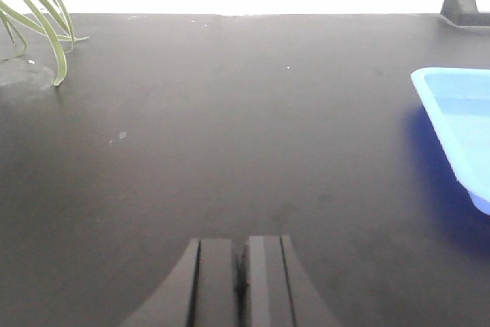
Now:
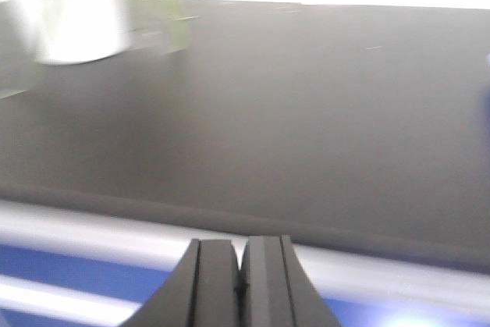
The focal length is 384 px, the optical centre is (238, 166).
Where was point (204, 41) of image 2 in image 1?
[74, 78]
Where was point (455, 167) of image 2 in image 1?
[361, 245]
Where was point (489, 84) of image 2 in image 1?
[397, 115]
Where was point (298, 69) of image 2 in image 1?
[184, 110]
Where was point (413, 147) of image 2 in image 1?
[312, 218]
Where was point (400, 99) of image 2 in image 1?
[299, 145]
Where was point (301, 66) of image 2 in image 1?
[188, 106]
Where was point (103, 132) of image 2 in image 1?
out of view
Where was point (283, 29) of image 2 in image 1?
[174, 56]
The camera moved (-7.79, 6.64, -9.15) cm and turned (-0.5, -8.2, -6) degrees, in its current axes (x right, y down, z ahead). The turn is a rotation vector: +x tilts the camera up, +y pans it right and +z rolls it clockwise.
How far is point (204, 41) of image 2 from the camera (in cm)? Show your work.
Same point in image 1: (74, 78)
Lens distortion: small
Corrected for the turn = (74, 78) rotated by (0.5, 8.2, 6) degrees = (145, 66)
Parallax in x = 145 − 204 = -59 px
Pixels from centre = 145 − 238 = -93 px
Depth = (focal length × move right − pixels from centre × move ahead) / parallax = (384 × (-7.79) − (-93) × (-9.15)) / (-59) = (-2991.36 − 850.95) / (-59) = -3842.31 / (-59) = 65.1 cm
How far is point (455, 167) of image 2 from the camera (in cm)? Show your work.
Same point in image 1: (361, 245)
Lens distortion: small
Corrected for the turn = (361, 245) rotated by (0.5, 8.2, 6) degrees = (415, 262)
Parallax in y = 262 − 167 = 95 px
Pixels from centre = 262 − 166 = 96 px
Depth = (focal length × move down − pixels from centre × move ahead) / parallax = (384 × 6.64 − 96 × (-9.15)) / 95 = (2549.76 − (-878.4)) / 95 = 3428.16 / 95 = 36.1 cm
